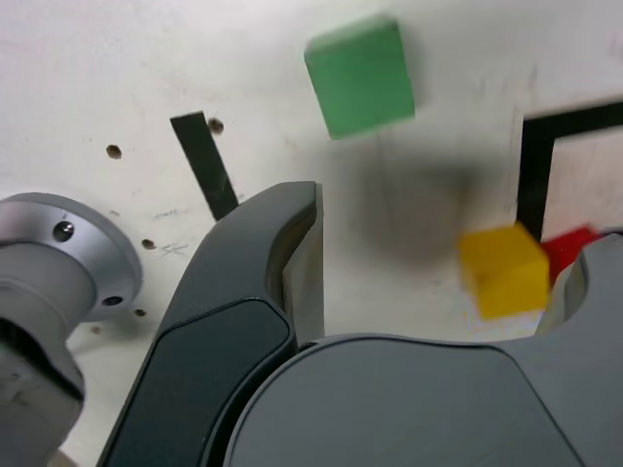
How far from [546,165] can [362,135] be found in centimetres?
11.1

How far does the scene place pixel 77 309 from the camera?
0.238 m

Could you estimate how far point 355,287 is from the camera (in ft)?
0.914

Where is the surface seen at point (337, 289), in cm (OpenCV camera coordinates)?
(2.1, 4.1, 28.0)

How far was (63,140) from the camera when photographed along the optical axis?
0.219 meters

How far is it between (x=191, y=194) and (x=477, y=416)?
0.215 m

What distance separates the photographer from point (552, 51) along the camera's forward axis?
0.612 ft

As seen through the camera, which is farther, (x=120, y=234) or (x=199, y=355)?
(x=120, y=234)

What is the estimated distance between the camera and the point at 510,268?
0.710 ft

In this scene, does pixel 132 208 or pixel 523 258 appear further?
pixel 132 208

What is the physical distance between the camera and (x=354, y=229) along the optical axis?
25.0 cm

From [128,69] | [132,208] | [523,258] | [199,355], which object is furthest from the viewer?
[132,208]

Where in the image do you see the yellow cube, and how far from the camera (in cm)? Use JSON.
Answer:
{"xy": [502, 272], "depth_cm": 21.9}

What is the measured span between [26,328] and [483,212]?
10.52 inches

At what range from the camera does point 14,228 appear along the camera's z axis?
0.230 metres

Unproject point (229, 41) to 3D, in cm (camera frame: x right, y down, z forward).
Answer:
(-3.9, -9.6, 18.8)

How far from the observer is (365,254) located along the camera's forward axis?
0.856 feet

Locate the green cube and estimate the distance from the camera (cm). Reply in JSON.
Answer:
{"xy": [360, 77], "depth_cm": 15.9}

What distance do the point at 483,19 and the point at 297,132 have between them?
106mm
